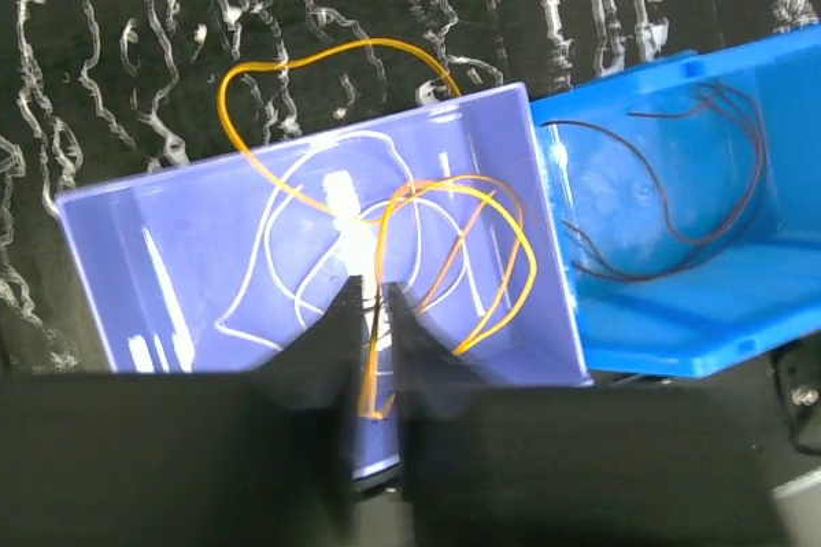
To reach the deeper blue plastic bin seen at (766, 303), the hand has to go right.
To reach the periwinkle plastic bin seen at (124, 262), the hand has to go left.
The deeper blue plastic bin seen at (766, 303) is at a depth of 293 millimeters.
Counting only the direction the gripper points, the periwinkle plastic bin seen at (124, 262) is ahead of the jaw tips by 89 millimeters.
